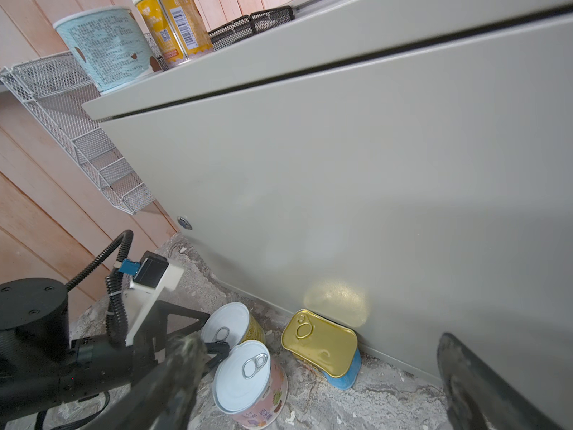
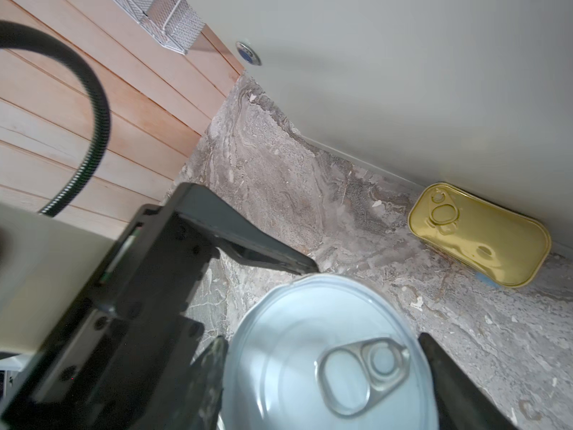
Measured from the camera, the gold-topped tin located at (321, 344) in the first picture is 12.0 in away.
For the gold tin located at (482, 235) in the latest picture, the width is 2.1 in.
